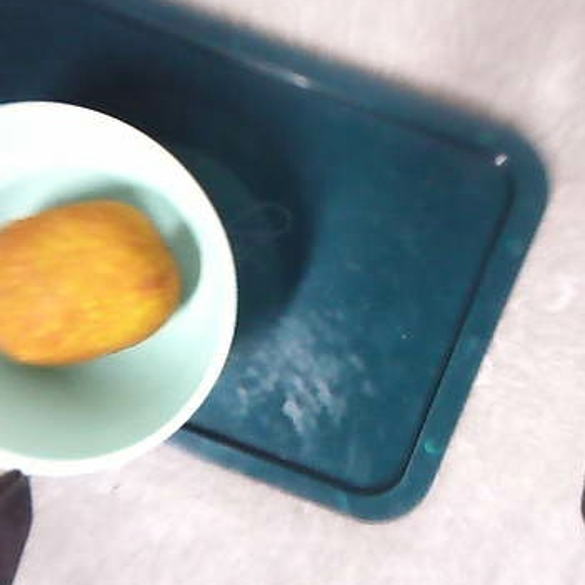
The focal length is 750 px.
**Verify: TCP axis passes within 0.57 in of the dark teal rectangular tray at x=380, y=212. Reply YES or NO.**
NO.

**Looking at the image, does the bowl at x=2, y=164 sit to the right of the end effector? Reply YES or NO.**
NO.

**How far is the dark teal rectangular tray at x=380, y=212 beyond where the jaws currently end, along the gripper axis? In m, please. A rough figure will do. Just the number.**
0.18

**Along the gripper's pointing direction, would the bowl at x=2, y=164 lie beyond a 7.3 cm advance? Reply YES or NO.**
YES.

